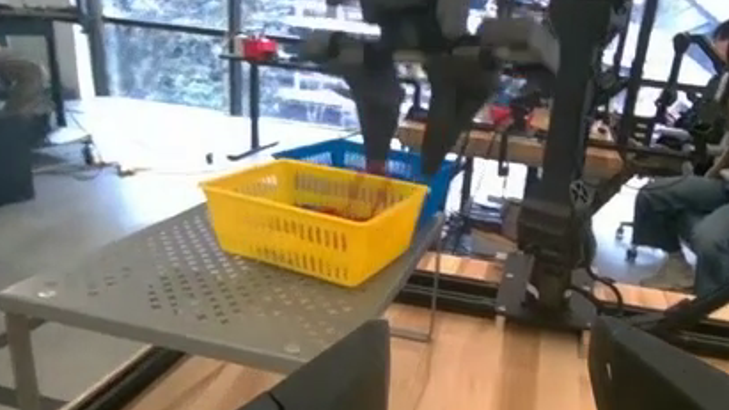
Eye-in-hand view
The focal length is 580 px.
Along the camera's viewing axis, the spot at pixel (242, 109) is 4834 mm out.
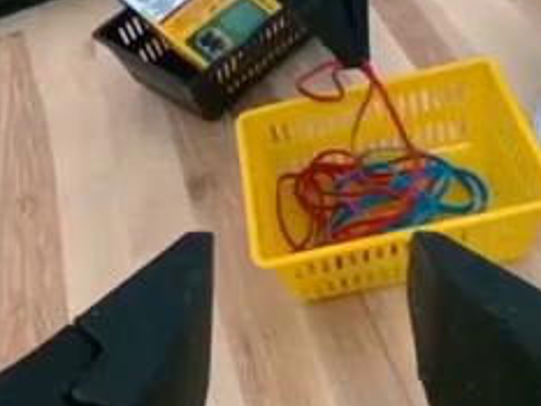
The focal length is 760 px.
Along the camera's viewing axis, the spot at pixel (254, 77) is 534 mm out.
